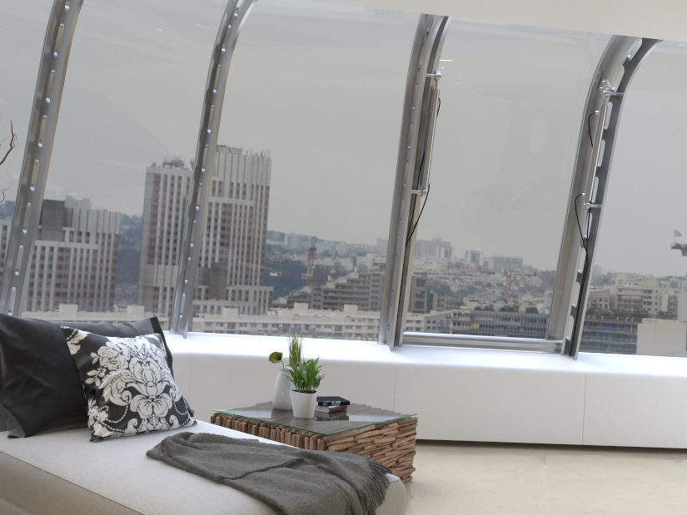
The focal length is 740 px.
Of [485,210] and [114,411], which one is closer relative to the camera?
[114,411]

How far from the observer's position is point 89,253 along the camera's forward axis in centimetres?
541

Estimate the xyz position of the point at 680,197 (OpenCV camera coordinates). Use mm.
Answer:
(2823, -502, 6107)

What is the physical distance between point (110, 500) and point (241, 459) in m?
0.55

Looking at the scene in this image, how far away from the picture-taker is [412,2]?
4.29 m

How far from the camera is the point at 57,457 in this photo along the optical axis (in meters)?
3.15

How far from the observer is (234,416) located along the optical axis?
442 cm

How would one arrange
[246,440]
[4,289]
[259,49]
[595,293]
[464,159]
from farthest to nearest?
[595,293] → [464,159] → [259,49] → [4,289] → [246,440]

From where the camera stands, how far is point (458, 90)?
18.7 ft

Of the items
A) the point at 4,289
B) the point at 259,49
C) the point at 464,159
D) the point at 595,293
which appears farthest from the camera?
the point at 595,293

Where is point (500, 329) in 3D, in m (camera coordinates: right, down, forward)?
(1.34, 0.61, 6.28)

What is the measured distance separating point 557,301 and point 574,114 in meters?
1.57

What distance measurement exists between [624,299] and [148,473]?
4665mm

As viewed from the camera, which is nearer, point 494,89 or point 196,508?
point 196,508

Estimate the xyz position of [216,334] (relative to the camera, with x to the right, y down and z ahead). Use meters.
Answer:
(-1.03, 0.63, 6.01)

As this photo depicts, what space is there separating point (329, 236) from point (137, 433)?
2.71 m

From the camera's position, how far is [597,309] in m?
6.31

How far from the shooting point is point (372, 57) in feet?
18.2

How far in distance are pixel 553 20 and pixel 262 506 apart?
3303mm

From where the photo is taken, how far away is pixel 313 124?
18.7 feet

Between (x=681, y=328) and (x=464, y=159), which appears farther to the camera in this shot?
(x=681, y=328)

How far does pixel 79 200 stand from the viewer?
525 cm

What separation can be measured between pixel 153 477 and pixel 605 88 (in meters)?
4.35
